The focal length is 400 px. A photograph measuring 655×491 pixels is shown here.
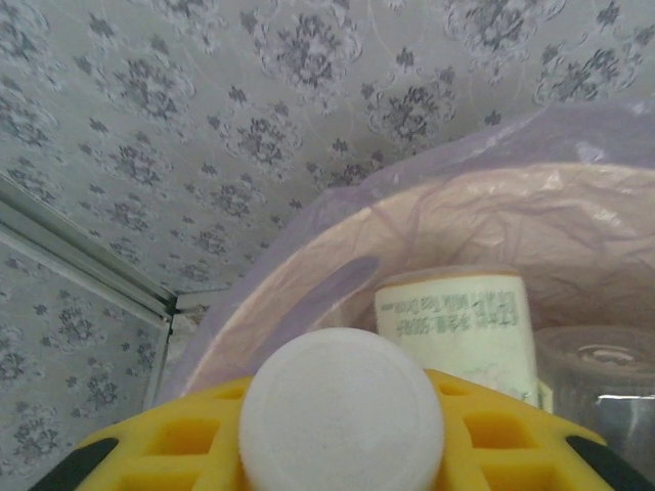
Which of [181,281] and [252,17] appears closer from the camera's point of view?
[252,17]

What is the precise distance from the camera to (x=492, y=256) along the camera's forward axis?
0.194 meters

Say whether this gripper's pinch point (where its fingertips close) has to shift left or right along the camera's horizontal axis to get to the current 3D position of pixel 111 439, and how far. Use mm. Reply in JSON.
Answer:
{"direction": "left", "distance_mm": 37}

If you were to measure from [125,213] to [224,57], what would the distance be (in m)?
0.221

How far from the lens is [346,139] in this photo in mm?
314

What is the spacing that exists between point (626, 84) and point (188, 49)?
0.947 feet

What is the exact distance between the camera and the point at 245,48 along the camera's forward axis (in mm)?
248

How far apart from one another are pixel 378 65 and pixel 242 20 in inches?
3.44

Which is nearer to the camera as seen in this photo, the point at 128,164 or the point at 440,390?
the point at 440,390

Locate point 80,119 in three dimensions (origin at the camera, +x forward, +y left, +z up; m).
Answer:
(0.297, 0.188, 0.095)

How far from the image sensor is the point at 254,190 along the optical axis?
36.8 centimetres

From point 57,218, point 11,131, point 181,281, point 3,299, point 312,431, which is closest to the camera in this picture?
point 312,431

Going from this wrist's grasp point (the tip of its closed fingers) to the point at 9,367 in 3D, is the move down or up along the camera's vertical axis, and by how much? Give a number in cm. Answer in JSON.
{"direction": "down", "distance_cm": 7.7}

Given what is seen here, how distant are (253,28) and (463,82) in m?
0.139

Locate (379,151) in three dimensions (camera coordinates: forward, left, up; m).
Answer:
(0.324, -0.038, 0.076)

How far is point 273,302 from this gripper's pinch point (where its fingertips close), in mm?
81

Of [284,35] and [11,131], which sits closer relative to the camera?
[284,35]

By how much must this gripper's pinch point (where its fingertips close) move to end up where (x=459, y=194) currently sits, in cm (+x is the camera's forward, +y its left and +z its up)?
(7.8, -5.3, 5.7)

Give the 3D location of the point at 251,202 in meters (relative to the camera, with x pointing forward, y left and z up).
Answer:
(0.383, 0.077, 0.042)

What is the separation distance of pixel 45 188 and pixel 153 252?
13.0 centimetres

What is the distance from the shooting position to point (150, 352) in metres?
0.554

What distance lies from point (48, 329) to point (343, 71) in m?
0.390

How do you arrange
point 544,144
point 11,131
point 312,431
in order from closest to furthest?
1. point 312,431
2. point 544,144
3. point 11,131

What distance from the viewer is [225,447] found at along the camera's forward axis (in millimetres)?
61

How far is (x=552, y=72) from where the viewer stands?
26.0 cm

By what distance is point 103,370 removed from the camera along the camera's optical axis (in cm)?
47.3

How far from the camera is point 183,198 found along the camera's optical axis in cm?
38.0
